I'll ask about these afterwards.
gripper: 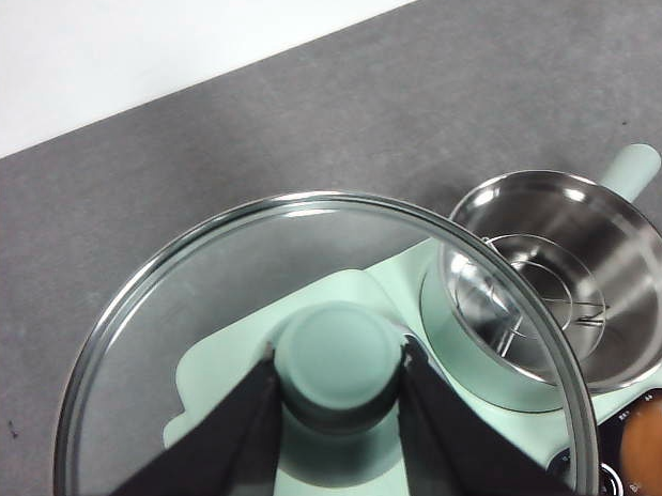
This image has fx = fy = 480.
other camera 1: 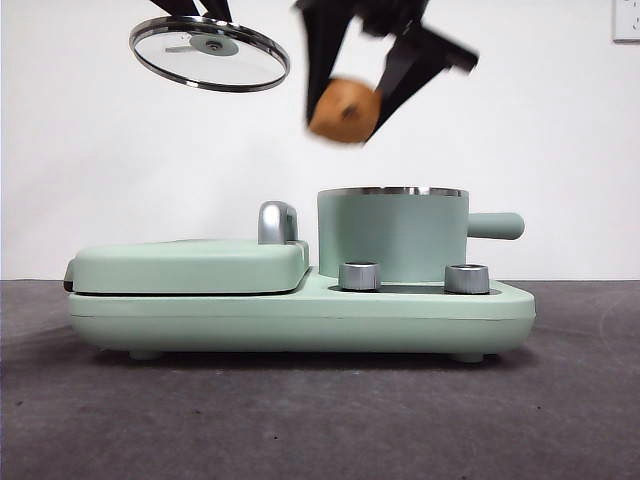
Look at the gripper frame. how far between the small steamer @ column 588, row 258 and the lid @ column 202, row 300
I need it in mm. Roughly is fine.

328

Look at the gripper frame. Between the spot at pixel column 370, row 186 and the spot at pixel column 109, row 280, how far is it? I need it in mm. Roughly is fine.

272

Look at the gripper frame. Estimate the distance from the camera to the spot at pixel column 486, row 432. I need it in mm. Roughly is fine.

81

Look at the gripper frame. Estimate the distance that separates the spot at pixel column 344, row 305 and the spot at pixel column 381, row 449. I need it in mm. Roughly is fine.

35

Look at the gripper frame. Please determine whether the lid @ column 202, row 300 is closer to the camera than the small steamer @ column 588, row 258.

no

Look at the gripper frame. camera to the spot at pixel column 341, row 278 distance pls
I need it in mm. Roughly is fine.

378

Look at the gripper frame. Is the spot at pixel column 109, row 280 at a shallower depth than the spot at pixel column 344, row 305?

no

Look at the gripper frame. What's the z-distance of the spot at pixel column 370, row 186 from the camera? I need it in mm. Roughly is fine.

511

